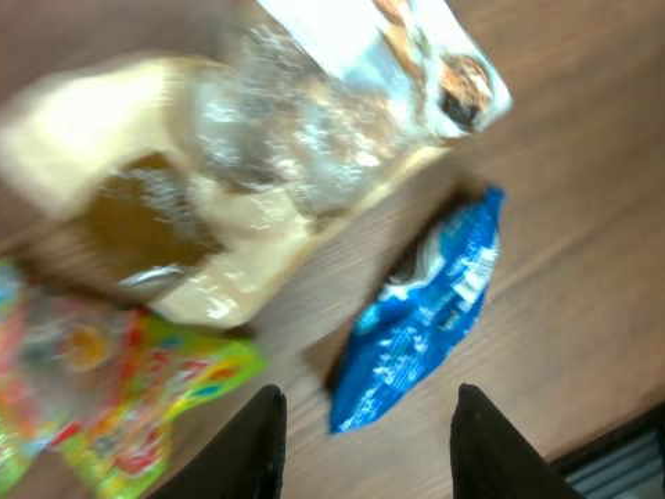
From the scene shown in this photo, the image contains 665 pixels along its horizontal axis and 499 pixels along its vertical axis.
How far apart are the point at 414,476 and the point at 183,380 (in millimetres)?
215

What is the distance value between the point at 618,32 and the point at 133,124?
0.907ft

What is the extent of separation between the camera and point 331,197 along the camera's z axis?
24.1 cm

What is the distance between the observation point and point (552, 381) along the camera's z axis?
13.82 inches

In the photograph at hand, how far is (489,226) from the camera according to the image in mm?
249

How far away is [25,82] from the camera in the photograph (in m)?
0.232

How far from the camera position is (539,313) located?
1.065 feet

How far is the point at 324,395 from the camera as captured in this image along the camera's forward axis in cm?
32.4

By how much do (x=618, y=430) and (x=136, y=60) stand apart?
18.09 inches

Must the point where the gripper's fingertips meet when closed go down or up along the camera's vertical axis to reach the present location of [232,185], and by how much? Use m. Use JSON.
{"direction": "up", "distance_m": 0.066}

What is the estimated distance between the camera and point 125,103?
0.209 metres

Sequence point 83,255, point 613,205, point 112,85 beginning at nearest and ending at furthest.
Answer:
point 112,85 < point 83,255 < point 613,205

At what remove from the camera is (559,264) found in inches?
12.25

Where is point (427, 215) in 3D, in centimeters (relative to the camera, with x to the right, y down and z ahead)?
(6.1, -2.2, 28.4)

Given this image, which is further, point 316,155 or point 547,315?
point 547,315

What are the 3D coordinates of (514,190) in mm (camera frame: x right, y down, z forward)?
(119, -38, 285)

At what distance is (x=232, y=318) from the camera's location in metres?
0.275

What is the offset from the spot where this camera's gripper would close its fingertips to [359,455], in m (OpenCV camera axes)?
(0.016, 0.126, 0.254)

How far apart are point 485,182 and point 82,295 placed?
250 millimetres

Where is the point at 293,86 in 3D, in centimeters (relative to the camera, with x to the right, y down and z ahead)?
(-1.8, -7.5, 20.9)

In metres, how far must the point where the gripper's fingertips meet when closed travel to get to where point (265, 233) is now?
0.164

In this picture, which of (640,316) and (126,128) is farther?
(640,316)

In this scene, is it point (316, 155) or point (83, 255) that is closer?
point (316, 155)

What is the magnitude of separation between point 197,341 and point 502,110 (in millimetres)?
228

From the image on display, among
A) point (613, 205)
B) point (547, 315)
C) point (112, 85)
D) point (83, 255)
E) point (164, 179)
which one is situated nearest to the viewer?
point (112, 85)

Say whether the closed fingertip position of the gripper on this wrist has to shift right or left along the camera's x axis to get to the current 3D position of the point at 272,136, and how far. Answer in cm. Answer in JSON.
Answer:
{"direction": "left", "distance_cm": 3.4}

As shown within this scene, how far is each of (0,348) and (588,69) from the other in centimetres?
35.1
